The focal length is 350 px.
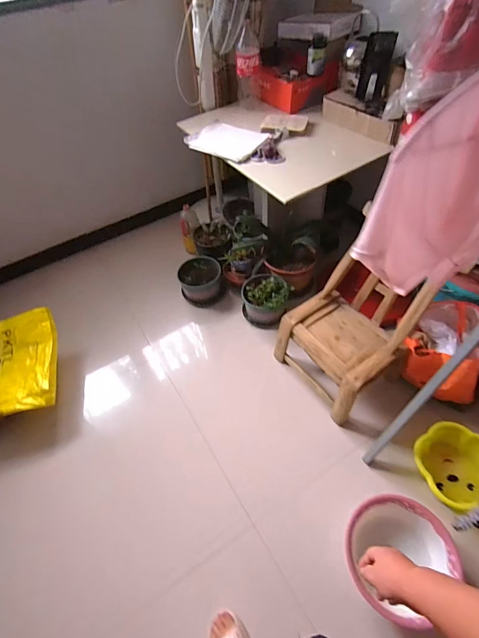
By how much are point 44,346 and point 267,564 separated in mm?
1134

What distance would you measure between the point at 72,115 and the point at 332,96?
1230 millimetres

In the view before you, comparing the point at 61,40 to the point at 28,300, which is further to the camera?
the point at 28,300

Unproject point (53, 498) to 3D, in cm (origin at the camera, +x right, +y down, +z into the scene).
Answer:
(-71.6, 69.0, 136.3)

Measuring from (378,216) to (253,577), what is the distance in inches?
43.29

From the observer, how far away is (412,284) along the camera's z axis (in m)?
0.698

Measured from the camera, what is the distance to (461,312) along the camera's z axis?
47.42 inches

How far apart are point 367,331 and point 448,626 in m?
0.947

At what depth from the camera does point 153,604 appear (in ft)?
3.833

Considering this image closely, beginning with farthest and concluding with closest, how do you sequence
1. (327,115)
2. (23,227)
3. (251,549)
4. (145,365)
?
(145,365) → (23,227) → (327,115) → (251,549)

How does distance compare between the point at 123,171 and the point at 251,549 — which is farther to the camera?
the point at 123,171

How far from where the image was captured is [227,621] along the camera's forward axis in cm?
95.9

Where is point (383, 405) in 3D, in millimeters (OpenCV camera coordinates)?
(549, 332, 1353)

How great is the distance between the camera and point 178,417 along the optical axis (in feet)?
4.675

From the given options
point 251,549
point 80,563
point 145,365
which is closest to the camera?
point 251,549

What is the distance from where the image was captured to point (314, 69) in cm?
142.4

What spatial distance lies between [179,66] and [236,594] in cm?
197.0

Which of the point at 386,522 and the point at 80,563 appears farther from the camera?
the point at 80,563

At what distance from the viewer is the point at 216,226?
68.78 inches

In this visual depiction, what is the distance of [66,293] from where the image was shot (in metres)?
2.050

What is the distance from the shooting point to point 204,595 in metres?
1.137

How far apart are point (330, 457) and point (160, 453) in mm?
640

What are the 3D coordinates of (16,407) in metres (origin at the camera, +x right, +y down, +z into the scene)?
(-0.798, 0.317, 1.268)
